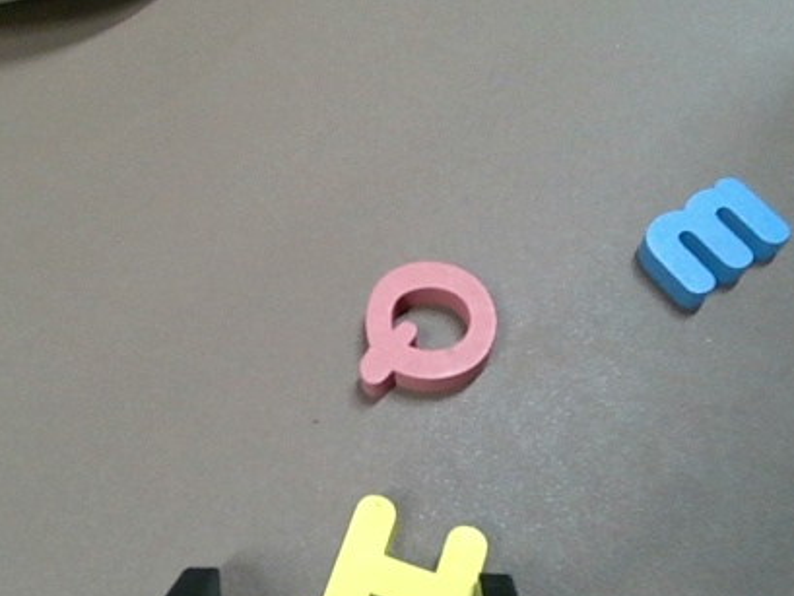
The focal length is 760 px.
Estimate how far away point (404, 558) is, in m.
0.163
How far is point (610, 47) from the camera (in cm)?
23.5
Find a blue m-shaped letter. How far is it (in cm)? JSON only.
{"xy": [695, 247], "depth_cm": 19.5}
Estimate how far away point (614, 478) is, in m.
0.172
